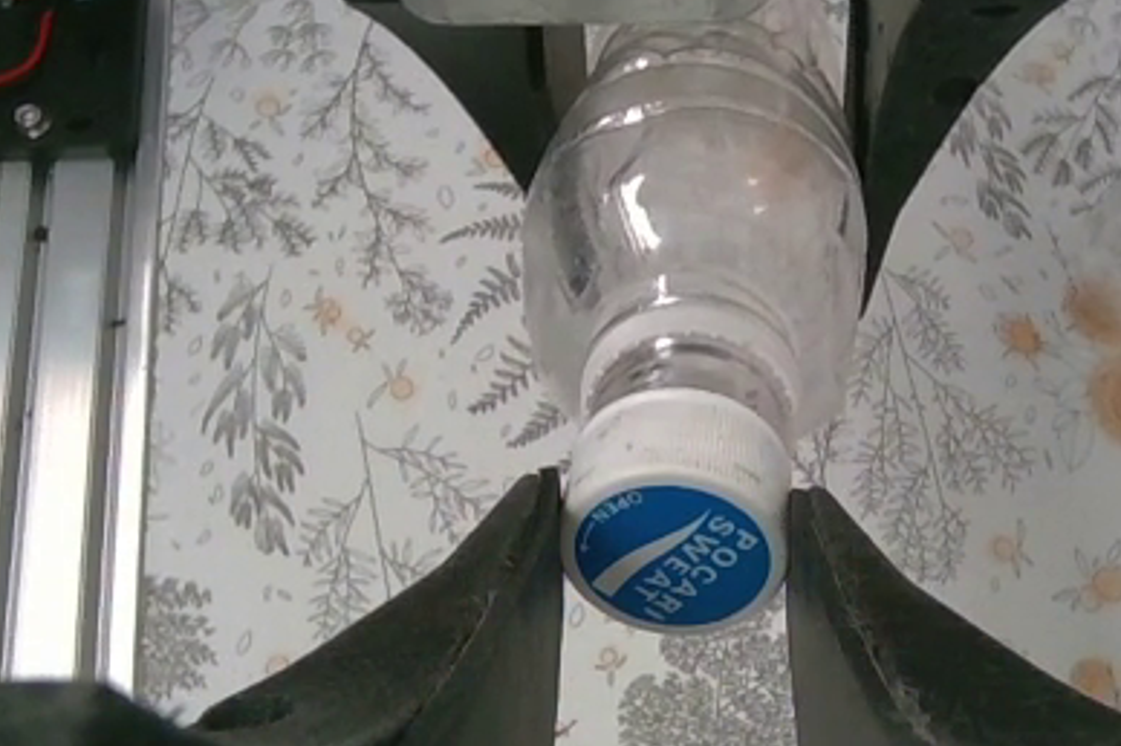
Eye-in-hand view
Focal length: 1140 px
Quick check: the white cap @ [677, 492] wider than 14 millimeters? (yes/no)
yes
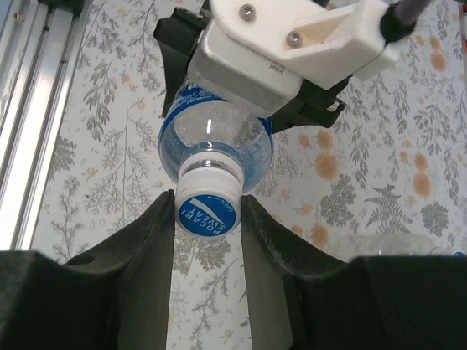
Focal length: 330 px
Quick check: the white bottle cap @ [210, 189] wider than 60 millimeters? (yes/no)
no
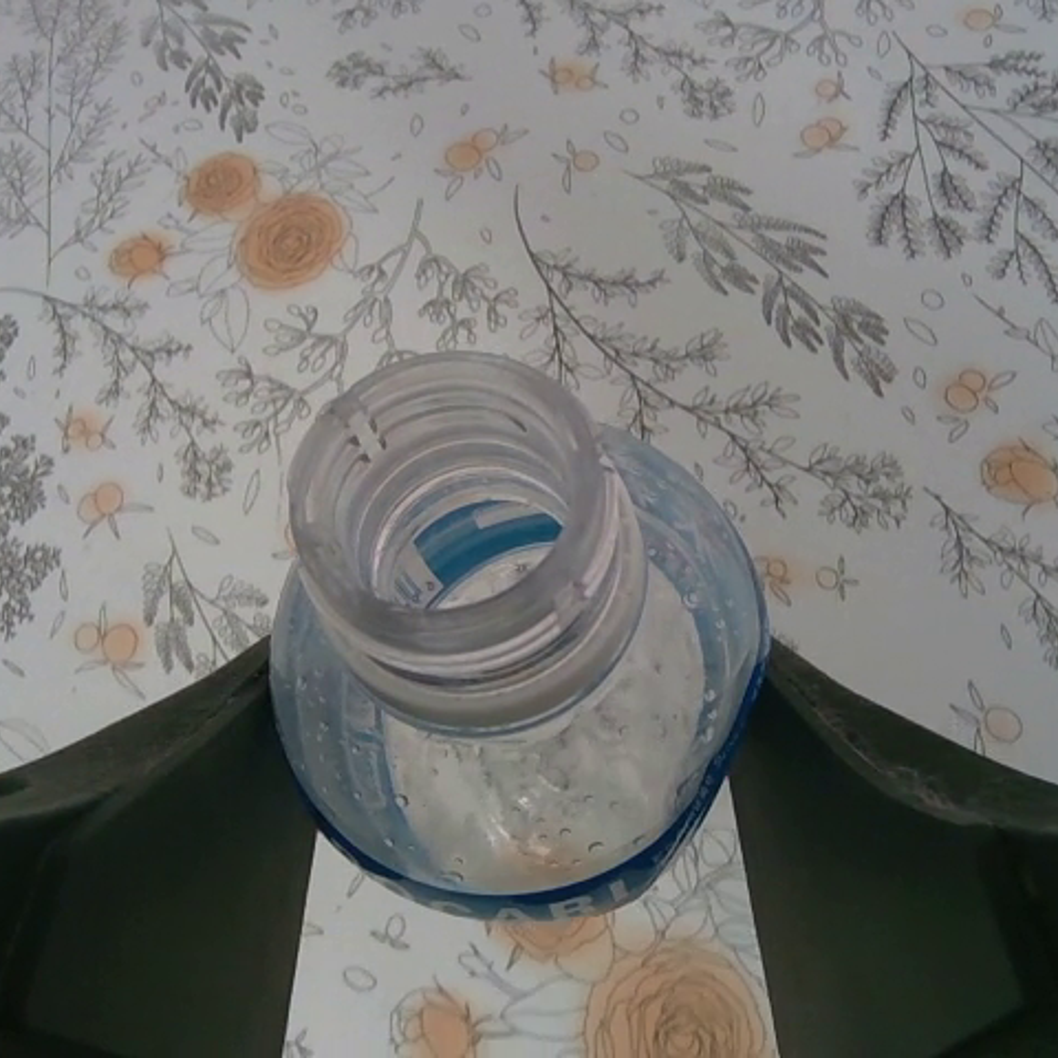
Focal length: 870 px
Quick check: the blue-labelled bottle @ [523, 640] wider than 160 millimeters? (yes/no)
no
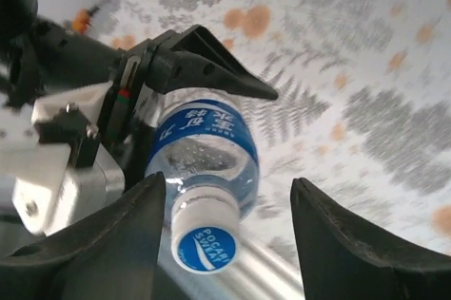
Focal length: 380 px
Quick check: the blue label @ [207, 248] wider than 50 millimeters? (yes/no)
no
